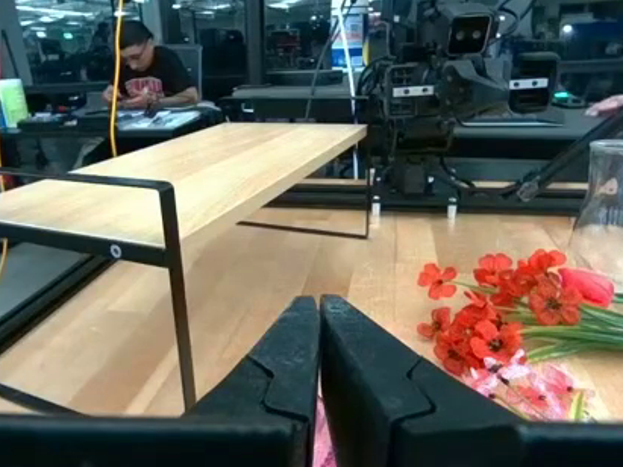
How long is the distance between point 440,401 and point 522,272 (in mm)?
402

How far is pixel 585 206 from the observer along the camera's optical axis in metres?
0.52

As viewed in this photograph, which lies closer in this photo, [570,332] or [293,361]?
[293,361]

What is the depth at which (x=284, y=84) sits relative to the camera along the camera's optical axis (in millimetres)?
1199

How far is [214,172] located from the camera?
0.40m

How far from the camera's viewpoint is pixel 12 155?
3.16 meters

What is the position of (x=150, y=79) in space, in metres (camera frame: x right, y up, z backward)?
(-0.887, 0.847, -2.615)

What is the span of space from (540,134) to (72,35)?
3470 millimetres

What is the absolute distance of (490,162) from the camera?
1.05 metres

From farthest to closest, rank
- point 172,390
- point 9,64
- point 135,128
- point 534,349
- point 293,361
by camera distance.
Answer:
point 9,64 > point 135,128 > point 534,349 > point 172,390 > point 293,361

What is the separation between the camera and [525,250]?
2.042 feet

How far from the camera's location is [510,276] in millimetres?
440

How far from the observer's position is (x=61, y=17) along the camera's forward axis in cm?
335.9

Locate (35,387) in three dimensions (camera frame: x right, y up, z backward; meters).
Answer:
(-0.220, -0.123, -0.366)

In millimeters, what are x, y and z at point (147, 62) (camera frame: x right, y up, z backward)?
(-898, 933, -2596)

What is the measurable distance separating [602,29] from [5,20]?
4.18m

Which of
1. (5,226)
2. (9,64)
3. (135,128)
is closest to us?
(5,226)

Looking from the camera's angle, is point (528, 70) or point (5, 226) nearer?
point (5, 226)

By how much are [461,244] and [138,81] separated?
7.907 ft

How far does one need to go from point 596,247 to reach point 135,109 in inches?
88.79

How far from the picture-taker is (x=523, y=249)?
628mm

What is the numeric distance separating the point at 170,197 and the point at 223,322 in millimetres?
241

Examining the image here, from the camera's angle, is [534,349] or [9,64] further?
[9,64]
